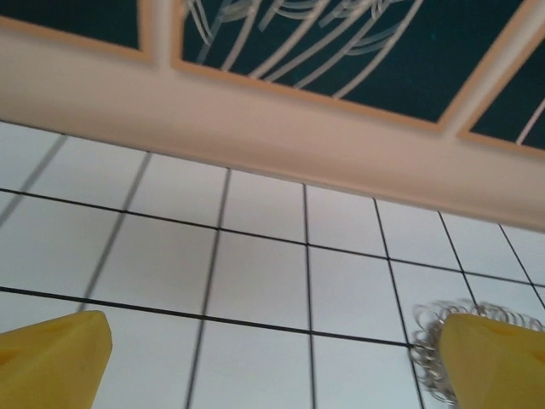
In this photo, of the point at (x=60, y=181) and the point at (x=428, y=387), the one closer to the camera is the point at (x=428, y=387).
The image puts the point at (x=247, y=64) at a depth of 35.9 cm.
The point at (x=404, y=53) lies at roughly 34.6 cm from the camera.
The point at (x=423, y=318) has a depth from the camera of 35.1 cm.
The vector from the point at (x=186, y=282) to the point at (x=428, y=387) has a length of 24.2 cm.
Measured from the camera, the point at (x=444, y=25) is 32.5 cm away.
